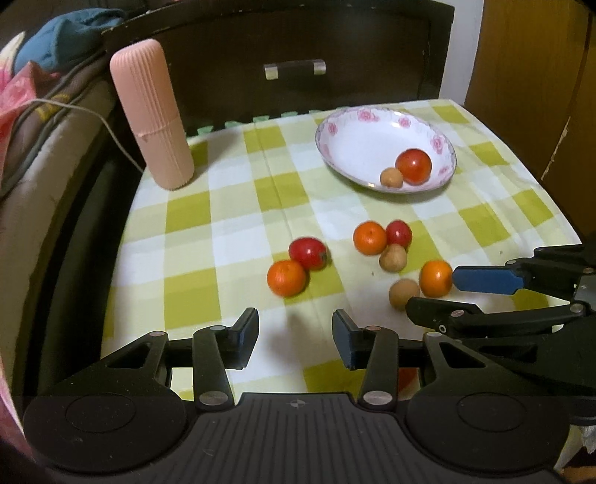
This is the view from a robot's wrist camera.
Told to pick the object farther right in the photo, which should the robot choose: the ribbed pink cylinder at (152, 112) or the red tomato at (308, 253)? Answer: The red tomato
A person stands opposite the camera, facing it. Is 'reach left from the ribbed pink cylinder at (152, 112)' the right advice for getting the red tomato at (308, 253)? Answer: Yes
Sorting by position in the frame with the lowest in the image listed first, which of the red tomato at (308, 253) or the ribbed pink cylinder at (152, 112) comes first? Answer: The red tomato
